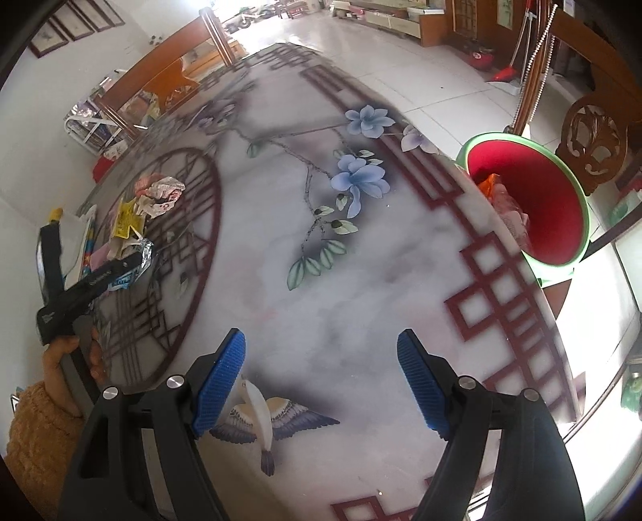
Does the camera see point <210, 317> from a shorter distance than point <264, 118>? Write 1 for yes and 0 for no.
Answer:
1
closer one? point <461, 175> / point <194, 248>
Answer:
point <461, 175>
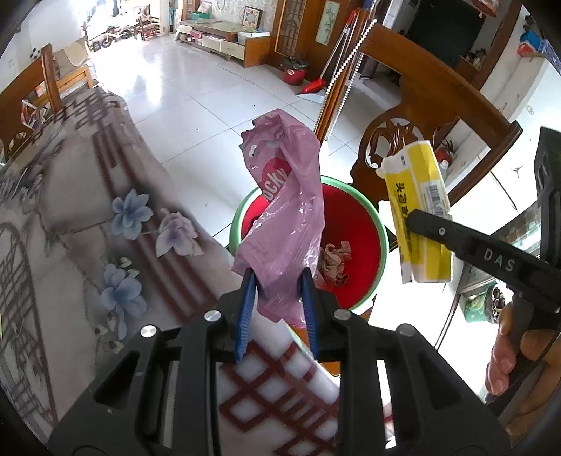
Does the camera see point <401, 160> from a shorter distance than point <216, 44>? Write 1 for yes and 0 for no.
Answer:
1
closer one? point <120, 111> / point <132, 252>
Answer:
point <132, 252>
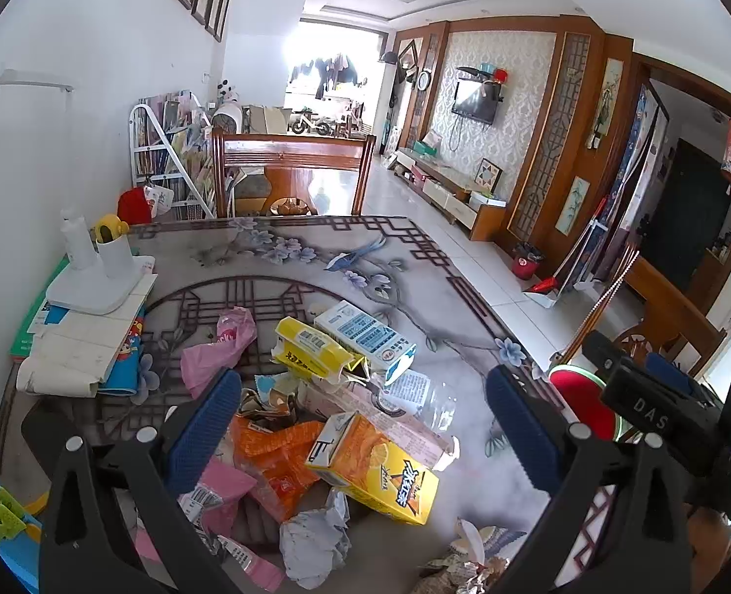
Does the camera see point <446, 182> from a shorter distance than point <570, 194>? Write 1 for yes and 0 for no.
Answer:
0
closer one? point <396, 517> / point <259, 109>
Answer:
point <396, 517>
